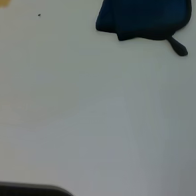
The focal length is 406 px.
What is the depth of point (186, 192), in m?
0.453
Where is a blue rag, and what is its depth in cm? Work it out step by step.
Pixel: (145, 6)
Edges: (101, 7), (190, 16)
Apparent size = √((190 - 101)² + (16 - 7)²) = 89 px
True size ≈ 12.8 cm
Depth = focal length × true size / apparent size = 406 × 12.8 / 89 = 58.4 cm
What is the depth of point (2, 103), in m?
0.530
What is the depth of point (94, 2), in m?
0.617
